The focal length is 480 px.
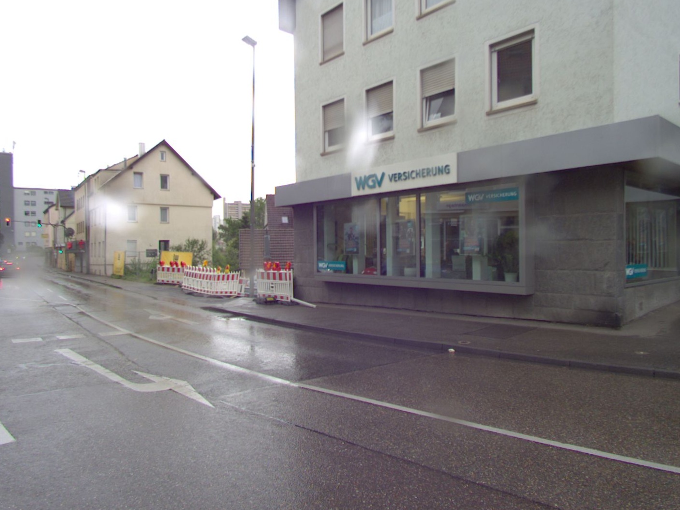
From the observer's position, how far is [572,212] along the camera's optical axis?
9.67m

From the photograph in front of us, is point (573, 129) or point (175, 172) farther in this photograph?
point (175, 172)

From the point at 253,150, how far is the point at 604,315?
1373 centimetres

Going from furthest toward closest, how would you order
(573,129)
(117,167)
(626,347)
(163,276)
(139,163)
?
(117,167), (139,163), (163,276), (573,129), (626,347)

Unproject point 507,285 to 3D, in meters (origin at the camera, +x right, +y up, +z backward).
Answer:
(3.42, -0.62, -10.32)

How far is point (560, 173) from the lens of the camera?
9810 millimetres

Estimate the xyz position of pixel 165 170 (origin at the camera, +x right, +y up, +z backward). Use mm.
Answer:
(-15624, 7343, -42062)

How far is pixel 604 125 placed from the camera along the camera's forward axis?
8731 millimetres

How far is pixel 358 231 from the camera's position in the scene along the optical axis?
1390 centimetres

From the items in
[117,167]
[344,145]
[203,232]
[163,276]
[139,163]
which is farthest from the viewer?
[117,167]

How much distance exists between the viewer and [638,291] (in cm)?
971

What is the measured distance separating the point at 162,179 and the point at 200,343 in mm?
15301

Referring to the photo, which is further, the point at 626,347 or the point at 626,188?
the point at 626,188

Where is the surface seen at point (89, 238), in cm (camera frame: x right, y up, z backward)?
(-2489, 161, -4610)

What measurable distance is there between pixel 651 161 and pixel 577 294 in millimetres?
2618

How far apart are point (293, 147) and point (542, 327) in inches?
374

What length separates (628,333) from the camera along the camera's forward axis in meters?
8.79

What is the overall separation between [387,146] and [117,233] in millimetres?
33199

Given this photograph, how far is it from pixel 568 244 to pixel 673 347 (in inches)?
104

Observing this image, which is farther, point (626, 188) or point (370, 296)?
point (370, 296)

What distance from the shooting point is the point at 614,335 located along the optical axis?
8769 mm

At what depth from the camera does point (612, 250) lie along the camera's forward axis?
923cm

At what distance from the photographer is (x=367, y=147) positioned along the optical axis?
13.7 m
